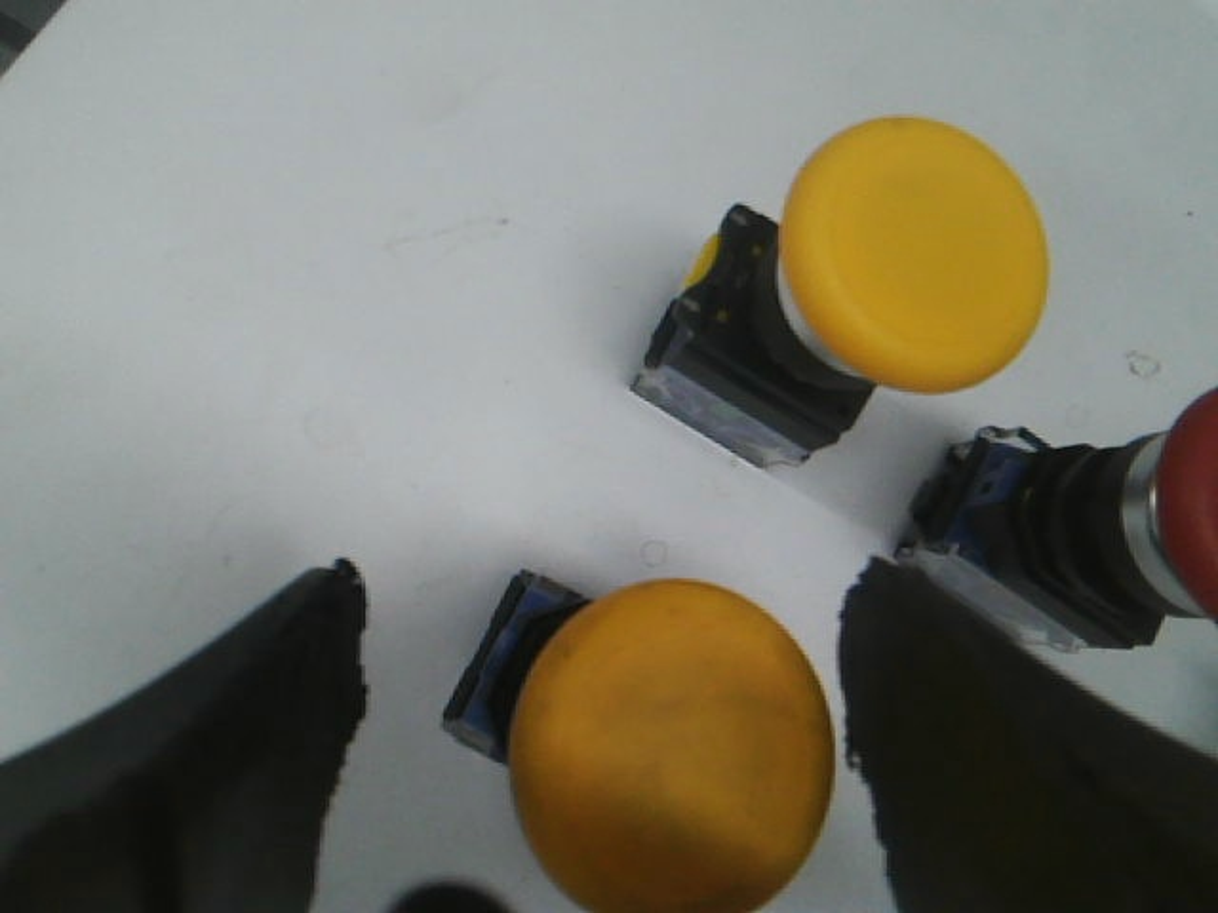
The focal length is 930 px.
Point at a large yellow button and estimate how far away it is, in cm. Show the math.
Location: (910, 238)
Edge pixels: (914, 118), (914, 390)
Size in the image = 390 − 118 = 272 px
True size ≈ 3.8 cm
Distance = focal length × true size ÷ size in the image = 930 × 3.8 ÷ 272 = 13.0 cm
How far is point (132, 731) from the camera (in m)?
0.078
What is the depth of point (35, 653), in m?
0.157
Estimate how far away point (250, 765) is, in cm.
8.8
